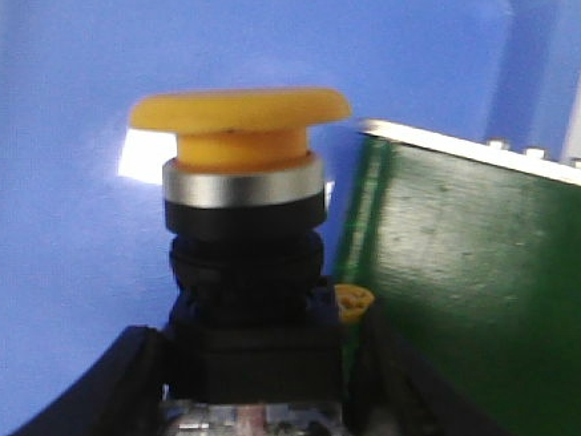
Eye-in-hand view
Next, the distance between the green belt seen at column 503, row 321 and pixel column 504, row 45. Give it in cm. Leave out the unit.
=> 12.1
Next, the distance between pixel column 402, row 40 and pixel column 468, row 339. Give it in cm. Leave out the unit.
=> 13.2
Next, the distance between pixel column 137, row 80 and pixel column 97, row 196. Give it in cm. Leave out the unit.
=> 5.4
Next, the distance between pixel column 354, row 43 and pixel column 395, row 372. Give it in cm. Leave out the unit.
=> 20.7
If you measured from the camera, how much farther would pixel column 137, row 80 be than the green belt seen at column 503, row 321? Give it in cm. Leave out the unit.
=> 6.2
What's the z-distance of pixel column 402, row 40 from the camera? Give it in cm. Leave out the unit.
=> 28.3
